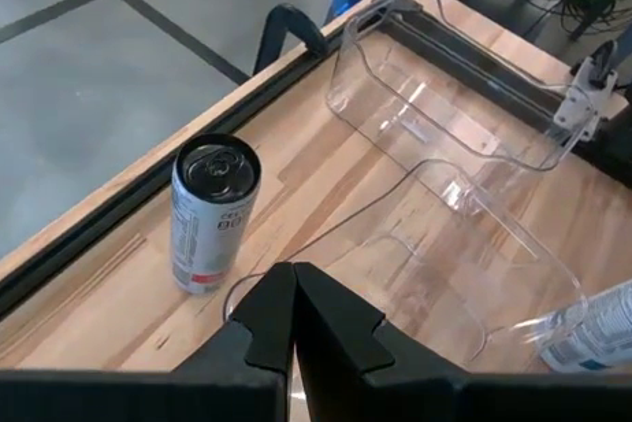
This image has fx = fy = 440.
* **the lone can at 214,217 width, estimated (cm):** 5.0
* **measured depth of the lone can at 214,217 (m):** 0.279
